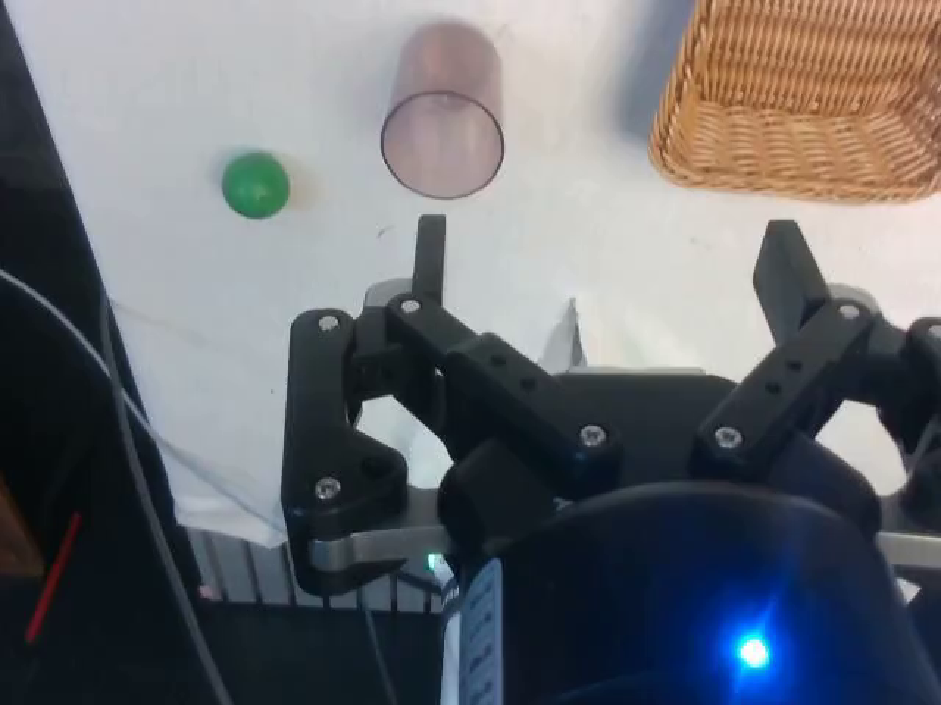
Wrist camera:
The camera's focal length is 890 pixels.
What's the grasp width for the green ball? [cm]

4.4cm.

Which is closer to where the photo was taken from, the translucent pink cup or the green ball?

The translucent pink cup.

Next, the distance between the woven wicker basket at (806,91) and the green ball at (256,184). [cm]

35.4cm.

